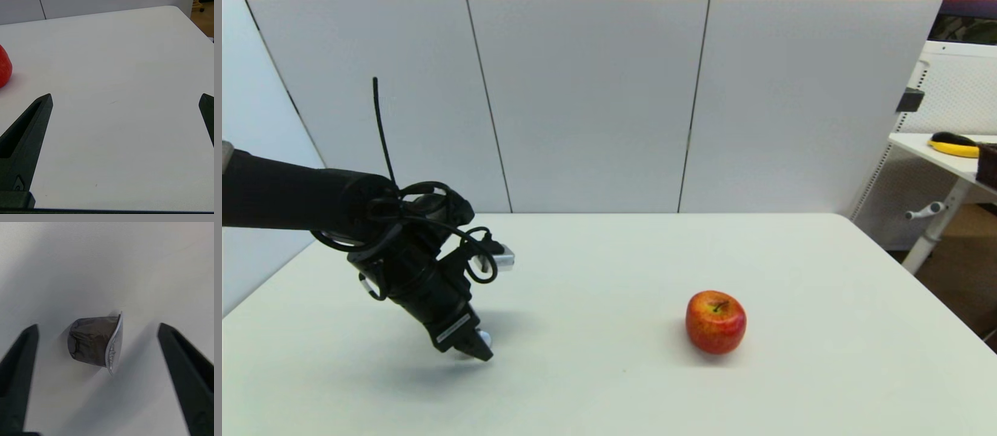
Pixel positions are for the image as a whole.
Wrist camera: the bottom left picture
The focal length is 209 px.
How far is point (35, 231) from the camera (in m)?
0.10
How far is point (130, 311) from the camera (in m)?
0.13
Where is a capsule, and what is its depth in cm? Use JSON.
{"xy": [96, 342], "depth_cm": 10.5}
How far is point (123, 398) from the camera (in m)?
0.16
